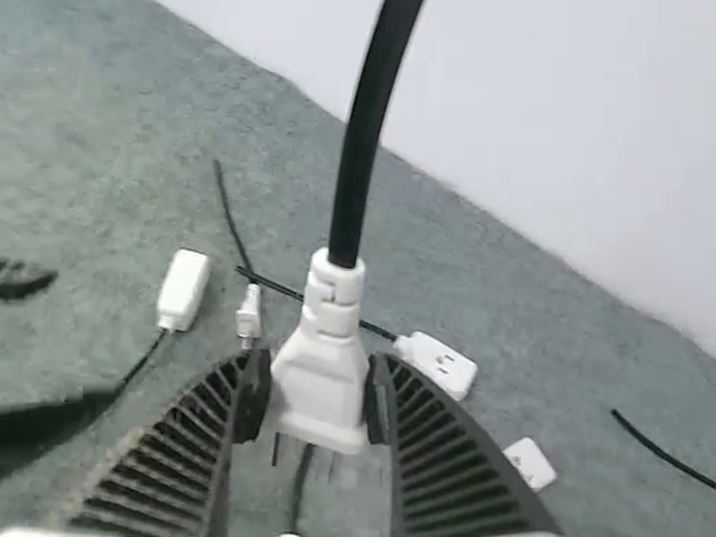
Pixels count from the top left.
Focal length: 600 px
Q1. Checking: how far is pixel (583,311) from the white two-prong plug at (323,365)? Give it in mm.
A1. It's about 430 mm.

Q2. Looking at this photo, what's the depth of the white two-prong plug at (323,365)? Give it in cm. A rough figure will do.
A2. 13 cm from the camera.

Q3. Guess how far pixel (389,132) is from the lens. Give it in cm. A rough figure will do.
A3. Looks like 56 cm.

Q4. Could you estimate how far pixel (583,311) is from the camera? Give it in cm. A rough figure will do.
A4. It's roughly 51 cm from the lens.

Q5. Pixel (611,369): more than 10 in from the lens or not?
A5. yes

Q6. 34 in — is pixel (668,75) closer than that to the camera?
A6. yes

